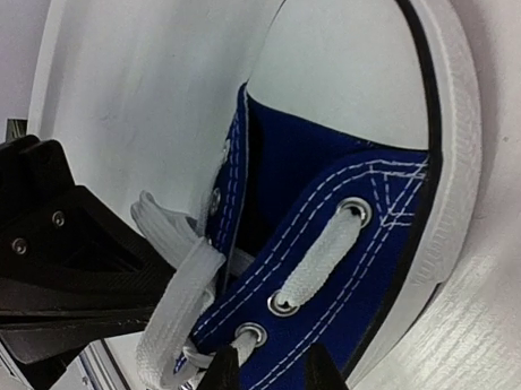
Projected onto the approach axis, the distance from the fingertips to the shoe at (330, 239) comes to 19 millimetres.
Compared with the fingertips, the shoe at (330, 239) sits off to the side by 13 millimetres to the right.
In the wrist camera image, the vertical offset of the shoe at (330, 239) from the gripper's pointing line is 25 millimetres up.
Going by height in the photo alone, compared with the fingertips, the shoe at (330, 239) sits higher.
